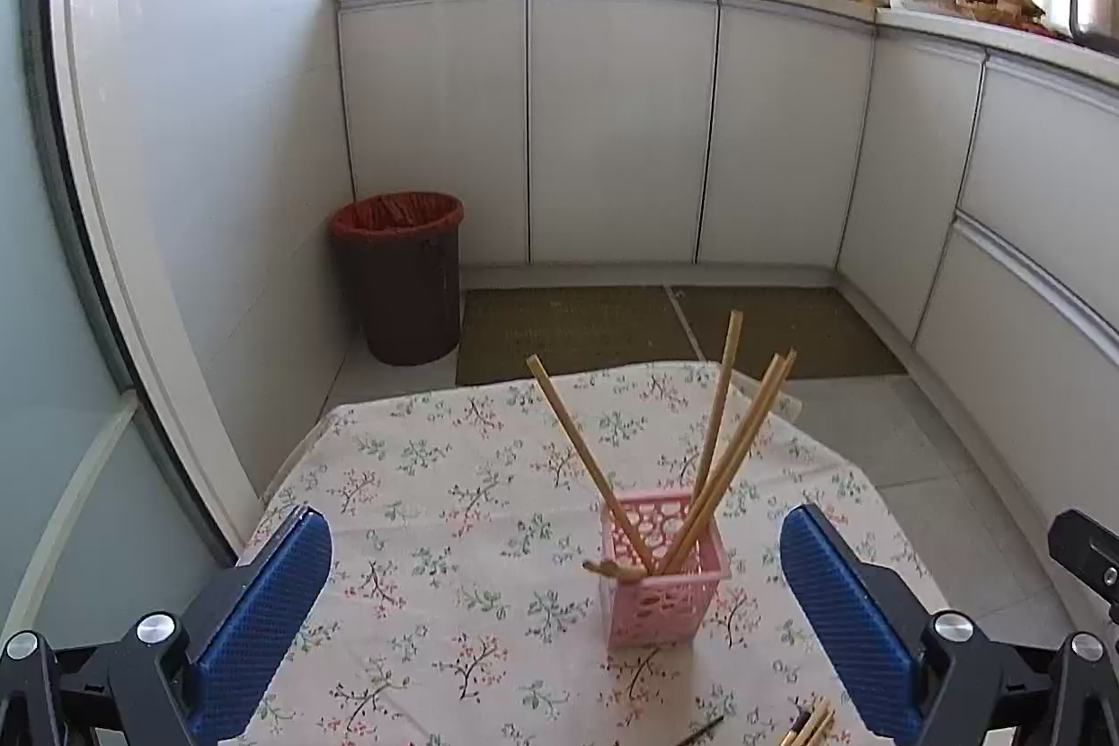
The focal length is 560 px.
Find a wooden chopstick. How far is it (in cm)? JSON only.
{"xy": [706, 462], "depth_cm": 36.9}
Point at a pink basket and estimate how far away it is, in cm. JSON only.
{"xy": [646, 612], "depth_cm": 34.0}
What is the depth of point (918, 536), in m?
0.735
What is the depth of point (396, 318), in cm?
105.0
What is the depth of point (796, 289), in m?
1.389
